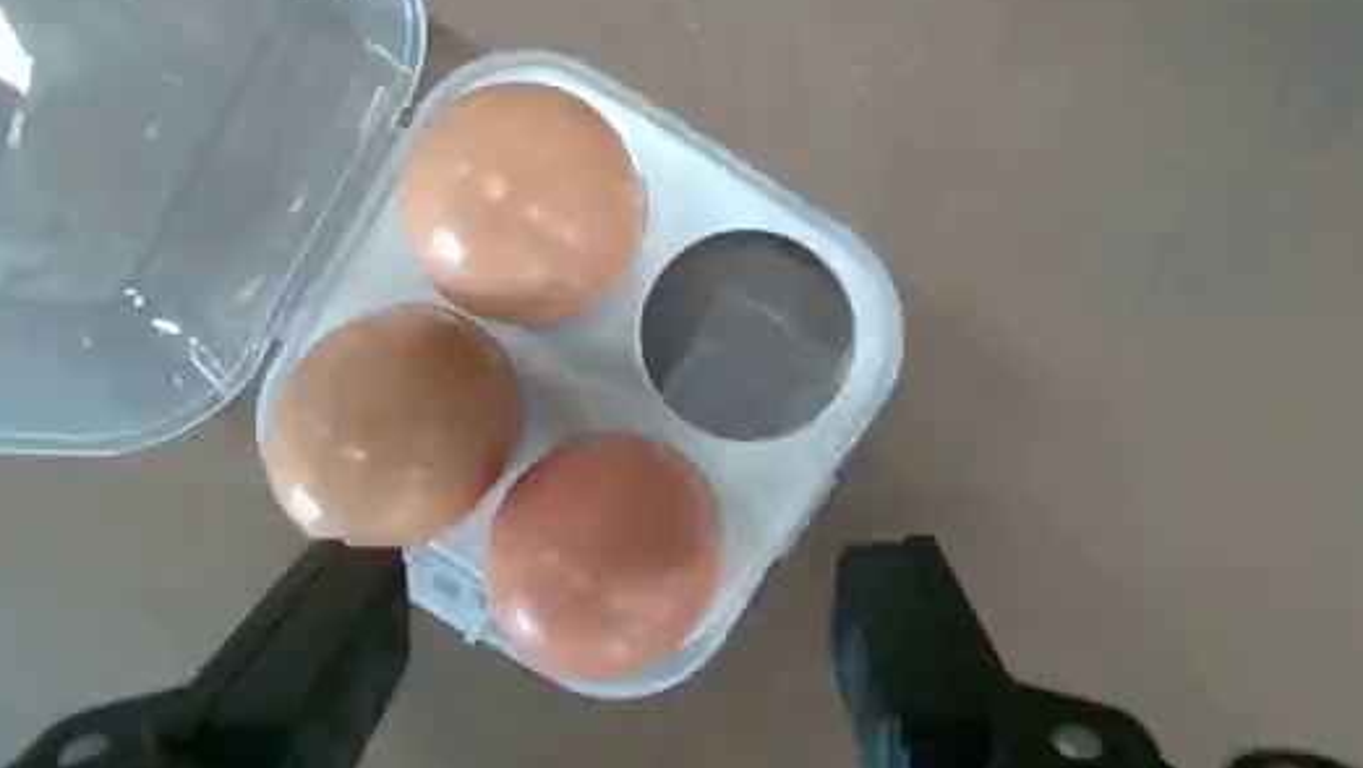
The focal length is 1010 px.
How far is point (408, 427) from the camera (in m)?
0.174
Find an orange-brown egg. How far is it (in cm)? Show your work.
Position in the image: (607, 547)
Edges: (604, 432), (604, 680)
Span in the image = 680 - 432 = 248 px
Actual span ≈ 4.4 cm
Distance from the camera = focal length * actual span / span in the image = 1010 * 4.4 / 248 = 17.9 cm
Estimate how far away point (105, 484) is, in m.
0.232
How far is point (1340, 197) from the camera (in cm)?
21.6
